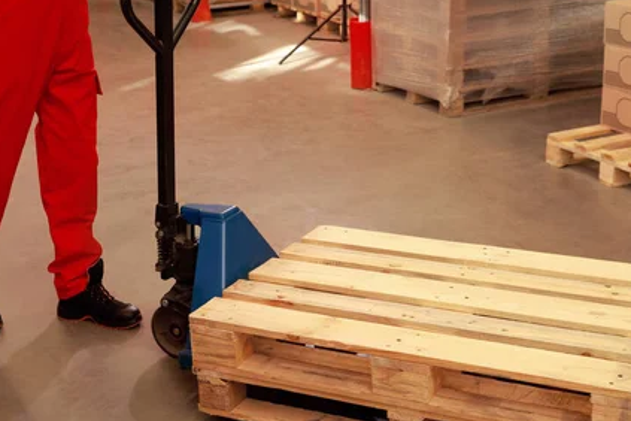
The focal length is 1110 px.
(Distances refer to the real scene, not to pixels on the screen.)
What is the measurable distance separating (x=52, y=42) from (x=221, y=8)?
7.89 m

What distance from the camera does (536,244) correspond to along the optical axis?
4800mm

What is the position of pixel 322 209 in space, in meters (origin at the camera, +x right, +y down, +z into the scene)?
(0.04, 0.00, 5.36)

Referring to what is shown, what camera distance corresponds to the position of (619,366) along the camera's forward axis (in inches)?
112

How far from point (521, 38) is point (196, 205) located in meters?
3.94

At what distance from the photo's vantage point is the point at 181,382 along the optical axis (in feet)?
12.1

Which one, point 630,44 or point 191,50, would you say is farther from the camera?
point 191,50

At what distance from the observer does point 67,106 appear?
3.85m

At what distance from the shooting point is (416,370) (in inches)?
117

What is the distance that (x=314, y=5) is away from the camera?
33.6 ft

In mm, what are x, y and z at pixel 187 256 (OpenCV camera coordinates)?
(-418, 148, 3605)

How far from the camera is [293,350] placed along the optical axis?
3319 mm

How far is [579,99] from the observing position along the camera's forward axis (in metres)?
7.26

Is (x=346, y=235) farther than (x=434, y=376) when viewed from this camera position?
Yes

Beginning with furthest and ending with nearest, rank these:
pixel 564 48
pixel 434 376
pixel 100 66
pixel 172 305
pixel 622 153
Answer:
pixel 100 66 > pixel 564 48 > pixel 622 153 > pixel 172 305 > pixel 434 376

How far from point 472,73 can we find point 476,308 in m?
3.92

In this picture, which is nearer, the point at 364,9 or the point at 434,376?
the point at 434,376

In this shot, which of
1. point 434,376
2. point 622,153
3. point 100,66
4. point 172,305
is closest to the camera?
point 434,376

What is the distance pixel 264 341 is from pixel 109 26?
7979mm

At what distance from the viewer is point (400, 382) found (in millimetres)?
3017

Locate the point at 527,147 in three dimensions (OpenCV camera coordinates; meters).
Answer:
(1.20, -0.36, 6.26)

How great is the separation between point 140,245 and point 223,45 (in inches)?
195

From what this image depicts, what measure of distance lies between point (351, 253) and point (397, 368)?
83 centimetres
